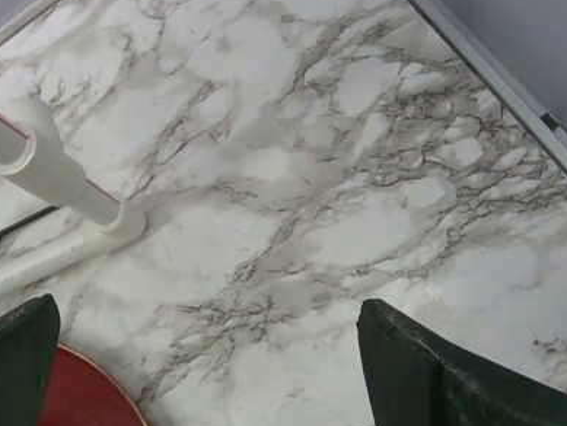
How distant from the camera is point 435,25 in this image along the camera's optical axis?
1.602 feet

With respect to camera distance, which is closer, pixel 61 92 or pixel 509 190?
pixel 509 190

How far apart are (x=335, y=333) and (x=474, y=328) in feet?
0.316

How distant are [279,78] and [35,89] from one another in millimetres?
244

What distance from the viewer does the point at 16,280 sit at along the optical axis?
1.532ft

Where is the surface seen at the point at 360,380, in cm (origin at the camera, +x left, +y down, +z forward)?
(-5.5, 12.1, 41.5)

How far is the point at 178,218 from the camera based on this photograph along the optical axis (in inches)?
18.81

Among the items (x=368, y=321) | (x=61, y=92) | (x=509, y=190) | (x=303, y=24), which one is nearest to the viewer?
(x=368, y=321)

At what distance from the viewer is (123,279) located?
0.472 metres

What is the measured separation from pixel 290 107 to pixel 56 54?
0.250m

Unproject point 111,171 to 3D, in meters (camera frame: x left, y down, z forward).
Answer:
(0.155, -0.037, 0.503)

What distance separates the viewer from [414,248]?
17.10 inches

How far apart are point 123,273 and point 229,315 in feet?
0.334

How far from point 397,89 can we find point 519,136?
0.098 meters

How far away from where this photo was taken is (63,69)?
0.545 m

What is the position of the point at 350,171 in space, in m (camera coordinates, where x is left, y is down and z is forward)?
(-0.052, -0.032, 0.460)

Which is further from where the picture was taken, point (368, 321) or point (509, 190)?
point (509, 190)

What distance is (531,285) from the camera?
412 millimetres

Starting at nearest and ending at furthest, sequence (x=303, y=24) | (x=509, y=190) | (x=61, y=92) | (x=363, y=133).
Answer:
(x=509, y=190) → (x=363, y=133) → (x=303, y=24) → (x=61, y=92)

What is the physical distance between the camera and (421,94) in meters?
0.467

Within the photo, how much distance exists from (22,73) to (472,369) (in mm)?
568

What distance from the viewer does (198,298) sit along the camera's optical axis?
1.492 ft
